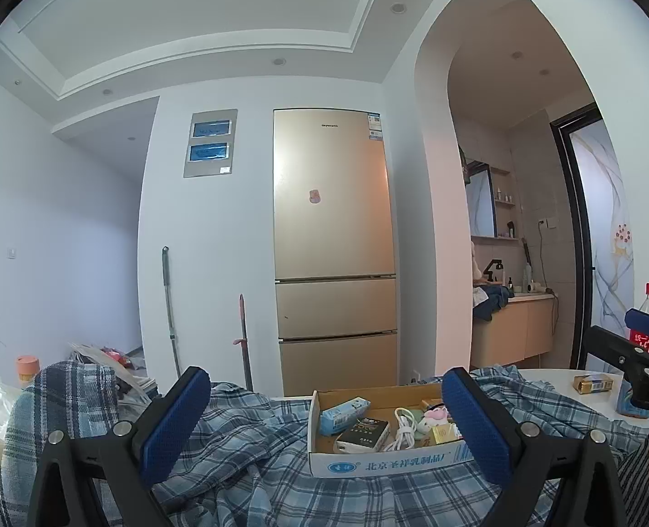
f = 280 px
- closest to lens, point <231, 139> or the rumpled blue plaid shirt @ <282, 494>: rumpled blue plaid shirt @ <282, 494>
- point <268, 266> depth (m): 1.64
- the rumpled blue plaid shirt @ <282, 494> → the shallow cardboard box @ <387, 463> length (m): 0.12
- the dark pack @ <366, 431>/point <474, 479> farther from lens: dark pack @ <366, 431>
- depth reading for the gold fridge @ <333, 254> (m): 1.18
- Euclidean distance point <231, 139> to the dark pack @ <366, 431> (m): 1.83
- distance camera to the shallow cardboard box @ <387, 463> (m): 0.25
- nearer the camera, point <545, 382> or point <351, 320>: point <545, 382>
